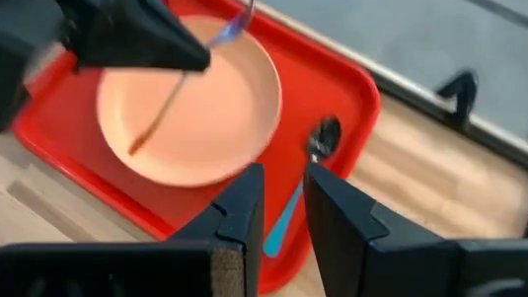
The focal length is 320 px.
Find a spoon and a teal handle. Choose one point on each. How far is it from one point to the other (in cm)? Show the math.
Spoon: at (324, 138), depth ≈ 44.3 cm
Teal handle: at (275, 237), depth ≈ 41.5 cm
Gap across the image ≈ 14.4 cm
Depth gap = 44.3 - 41.5 = 2.8 cm
Distance = sqrt(gap across the image^2 + depth gap^2) = sqrt(14.4^2 + 2.8^2) = 14.7 cm
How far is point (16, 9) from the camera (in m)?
0.115
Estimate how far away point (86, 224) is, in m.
0.416
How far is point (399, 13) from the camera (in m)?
1.596
